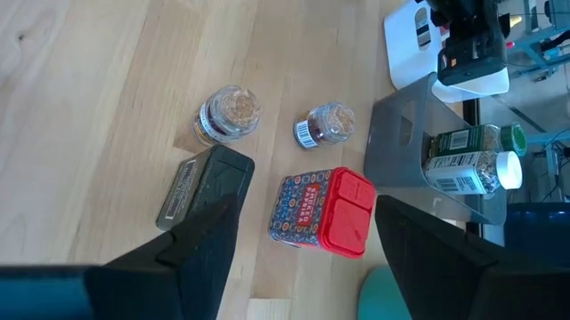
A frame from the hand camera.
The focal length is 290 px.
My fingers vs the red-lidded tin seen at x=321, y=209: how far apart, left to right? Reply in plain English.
I'd say 19 millimeters to the right.

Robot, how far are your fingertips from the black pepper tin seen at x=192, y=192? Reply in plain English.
I estimate 88 millimeters.

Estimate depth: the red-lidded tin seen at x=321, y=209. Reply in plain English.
About 226 millimeters.

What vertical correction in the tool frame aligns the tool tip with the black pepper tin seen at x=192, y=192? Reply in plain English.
Shift 22 millimeters down.

